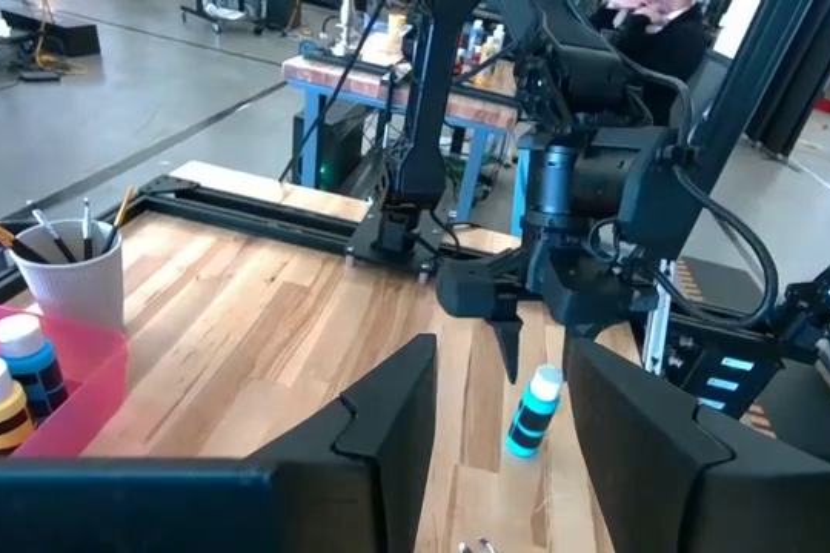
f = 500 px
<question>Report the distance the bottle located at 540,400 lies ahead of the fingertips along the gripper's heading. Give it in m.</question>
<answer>Roughly 0.294 m</answer>
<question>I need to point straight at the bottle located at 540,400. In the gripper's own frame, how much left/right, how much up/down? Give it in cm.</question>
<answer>Right: 6.2 cm, down: 20.3 cm</answer>
